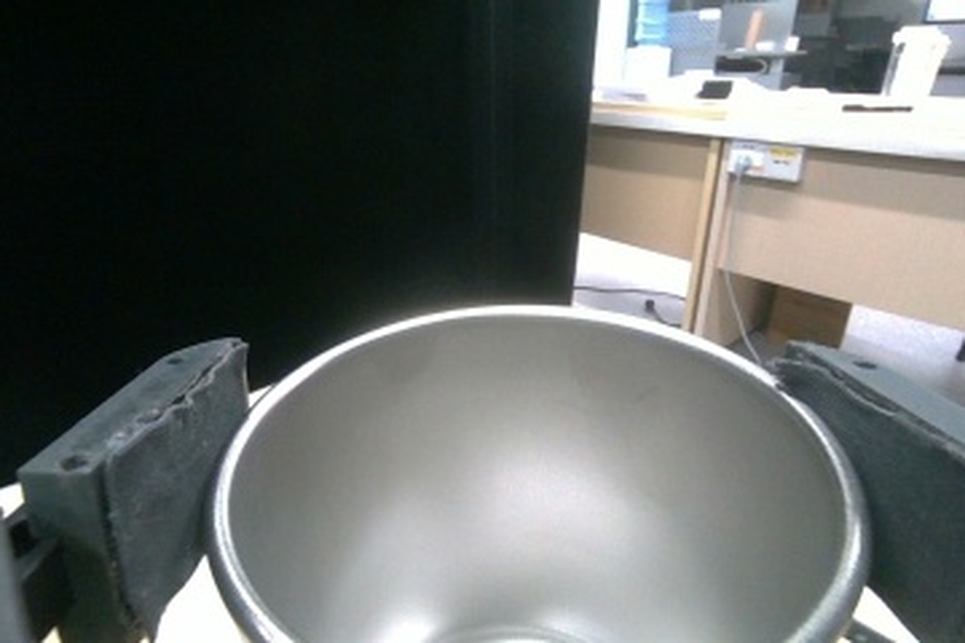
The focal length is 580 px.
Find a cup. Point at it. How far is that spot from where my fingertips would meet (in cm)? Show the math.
Where the fingertips would meet: pixel (497, 366), depth: about 11.2 cm
Cup: pixel (542, 470), depth: about 12.9 cm
Ahead = object depth - fingertip depth = 12.9 - 11.2 = 1.7 cm
Right of the fingertips: about 1.1 cm
Down from the fingertips: about 2.4 cm
Distance = sqrt(ahead^2 + right^2 + down^2) = sqrt(1.7^2 + 1.1^2 + 2.4^2) = 3.1 cm
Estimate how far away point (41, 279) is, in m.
0.873
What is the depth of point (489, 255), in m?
1.519
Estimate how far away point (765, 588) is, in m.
0.088
